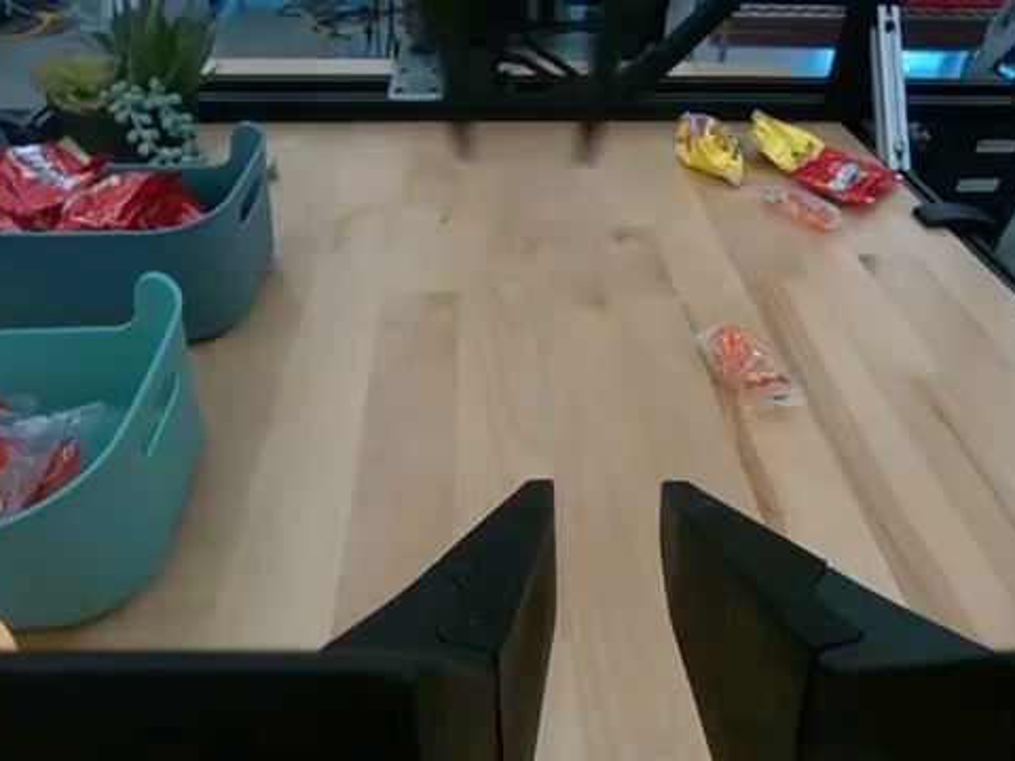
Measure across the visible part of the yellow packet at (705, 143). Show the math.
Actual span ≈ 6.4 cm
Edges: (676, 132), (743, 159)
Apparent span = √((743 - 676)² + (159 - 132)²) = 72 px
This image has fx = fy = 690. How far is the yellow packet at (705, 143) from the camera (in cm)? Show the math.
Depth = focal length × actual span / apparent span = 690 × 6.4 / 72 = 61.3 cm
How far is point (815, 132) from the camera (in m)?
0.66
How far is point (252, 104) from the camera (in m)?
0.62
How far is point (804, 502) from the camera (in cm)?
32.1
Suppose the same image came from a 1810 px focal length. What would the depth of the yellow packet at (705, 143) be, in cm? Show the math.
Depth = focal length × actual span / apparent span = 1810 × 6.4 / 72 = 160.9 cm
